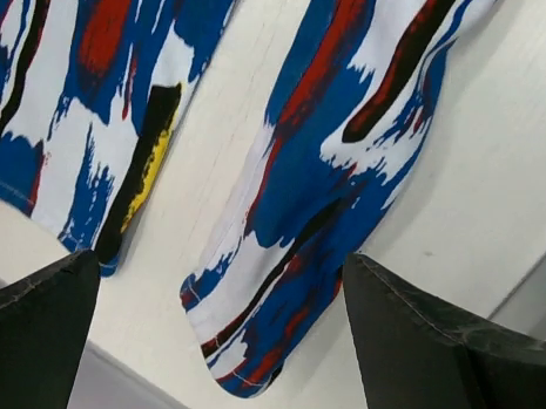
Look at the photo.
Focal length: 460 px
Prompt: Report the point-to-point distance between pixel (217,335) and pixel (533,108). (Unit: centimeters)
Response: Approximately 22.4 centimetres

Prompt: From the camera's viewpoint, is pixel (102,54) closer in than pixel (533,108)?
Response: No

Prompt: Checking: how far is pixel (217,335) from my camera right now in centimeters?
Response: Approximately 30.8 centimetres

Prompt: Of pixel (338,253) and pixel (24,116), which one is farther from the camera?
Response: Pixel (24,116)

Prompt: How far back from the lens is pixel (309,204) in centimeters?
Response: Approximately 25.4 centimetres

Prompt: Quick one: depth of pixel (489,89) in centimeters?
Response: Approximately 22.7 centimetres

